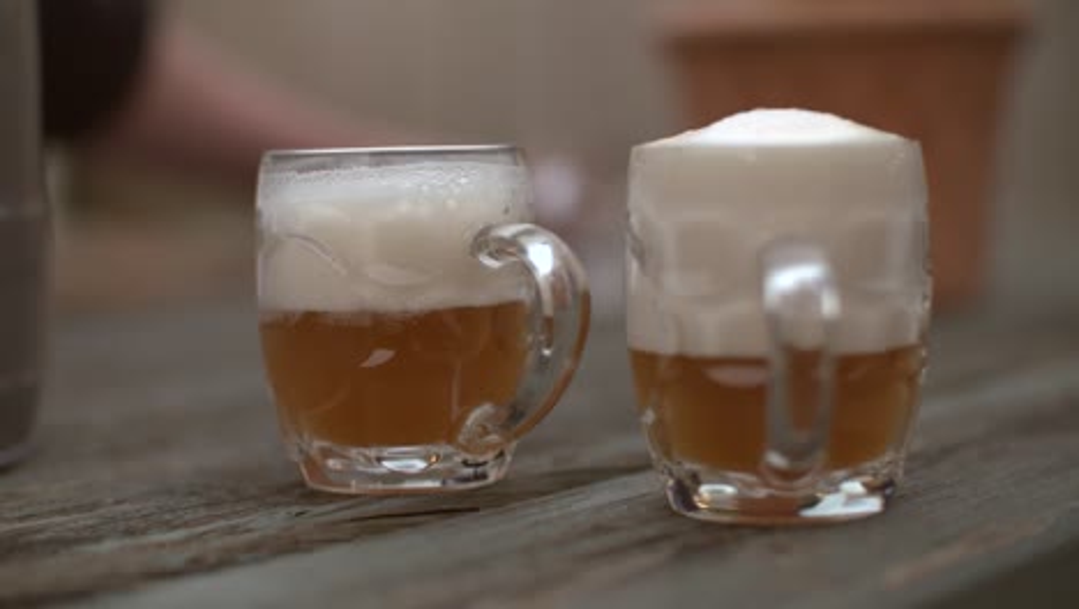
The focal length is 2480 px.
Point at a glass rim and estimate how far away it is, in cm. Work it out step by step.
Location: (390, 151)
Opposite edges: (263, 153), (519, 148)
Size in the image = √((519 − 263)² + (153 − 148)²) = 256 px
Physical size ≈ 7.6 cm
Distance from the camera = focal length × physical size ÷ size in the image = 2480 × 7.6 ÷ 256 = 73.6 cm
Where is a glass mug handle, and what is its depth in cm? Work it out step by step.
Location: (798, 361)
Opposite edges: (794, 490), (798, 241)
Size in the image = √((798 − 794)² + (490 − 241)²) = 249 px
Physical size ≈ 6.4 cm
Distance from the camera = focal length × physical size ÷ size in the image = 2480 × 6.4 ÷ 249 = 63.7 cm
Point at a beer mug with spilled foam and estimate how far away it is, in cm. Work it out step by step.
Location: (775, 314)
Opposite edges: (775, 522), (780, 111)
Size in the image = √((780 − 775)² + (522 − 111)²) = 411 px
Physical size ≈ 11.1 cm
Distance from the camera = focal length × physical size ÷ size in the image = 2480 × 11.1 ÷ 411 = 67.0 cm
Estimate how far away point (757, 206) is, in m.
0.660
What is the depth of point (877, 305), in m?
0.669
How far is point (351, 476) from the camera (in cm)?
75.1
